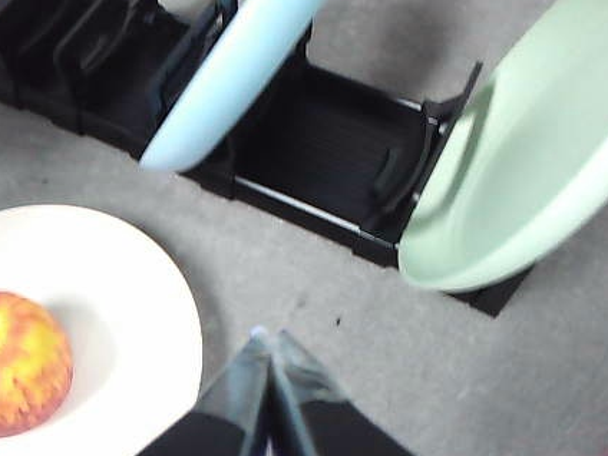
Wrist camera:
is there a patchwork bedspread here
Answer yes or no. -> No
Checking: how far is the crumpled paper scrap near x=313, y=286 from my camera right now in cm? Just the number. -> Not visible
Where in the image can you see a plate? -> x=129, y=301
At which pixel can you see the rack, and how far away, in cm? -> x=303, y=157, 43.1 cm
